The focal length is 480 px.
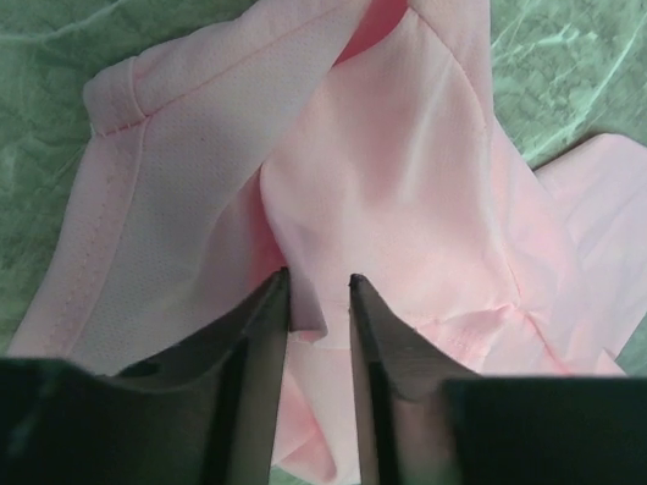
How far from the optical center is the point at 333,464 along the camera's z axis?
0.698 feet

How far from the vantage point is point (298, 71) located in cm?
12.8

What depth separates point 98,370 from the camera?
0.152 metres

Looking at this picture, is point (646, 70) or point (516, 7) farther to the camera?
point (646, 70)

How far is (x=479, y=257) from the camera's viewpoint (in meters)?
0.216

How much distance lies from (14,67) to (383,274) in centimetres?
14.1

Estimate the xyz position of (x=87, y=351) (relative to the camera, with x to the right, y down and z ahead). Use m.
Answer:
(-0.072, 0.033, 0.148)

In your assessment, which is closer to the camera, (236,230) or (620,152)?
(236,230)

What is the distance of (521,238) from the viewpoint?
23.4 centimetres

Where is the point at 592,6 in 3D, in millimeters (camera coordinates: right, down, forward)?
(119, -104, 203)

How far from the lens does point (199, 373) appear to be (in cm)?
7.3

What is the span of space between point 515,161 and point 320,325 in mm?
118

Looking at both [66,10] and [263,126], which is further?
[263,126]

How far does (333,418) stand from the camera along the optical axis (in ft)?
0.678

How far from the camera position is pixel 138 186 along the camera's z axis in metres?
0.131

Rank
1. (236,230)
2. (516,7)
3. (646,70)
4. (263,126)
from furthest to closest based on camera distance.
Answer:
(646,70), (516,7), (236,230), (263,126)

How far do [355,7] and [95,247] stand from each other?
97 mm

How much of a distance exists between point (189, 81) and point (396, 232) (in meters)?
0.101

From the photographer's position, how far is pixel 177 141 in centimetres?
12.8

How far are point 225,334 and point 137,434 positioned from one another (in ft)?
0.149

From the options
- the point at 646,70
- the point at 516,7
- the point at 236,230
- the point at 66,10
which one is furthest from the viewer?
the point at 646,70

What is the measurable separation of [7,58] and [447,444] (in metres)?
0.123

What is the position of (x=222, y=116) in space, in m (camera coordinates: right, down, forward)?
(-0.027, -0.034, 0.127)
